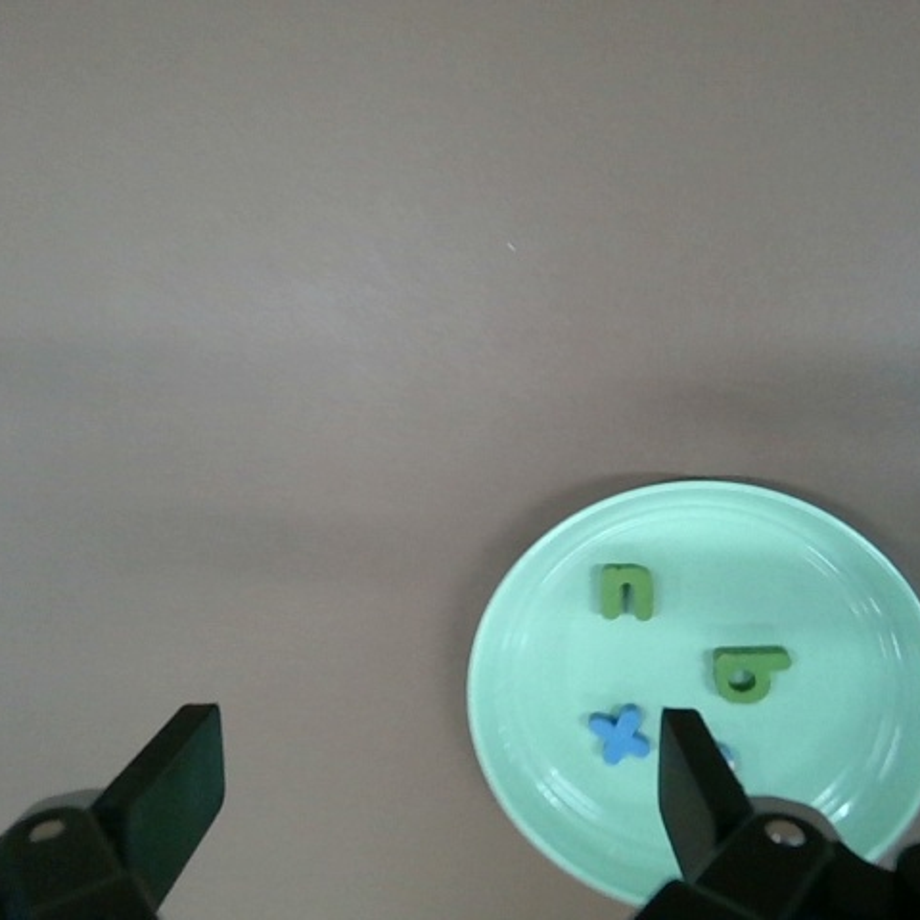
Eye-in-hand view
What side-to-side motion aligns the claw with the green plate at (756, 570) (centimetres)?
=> Right 12.8 centimetres
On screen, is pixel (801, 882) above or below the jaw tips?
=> Below
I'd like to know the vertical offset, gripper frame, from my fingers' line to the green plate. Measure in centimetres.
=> Up 0.3 centimetres
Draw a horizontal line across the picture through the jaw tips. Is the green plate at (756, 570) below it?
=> No
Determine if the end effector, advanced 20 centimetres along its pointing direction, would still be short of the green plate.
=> No
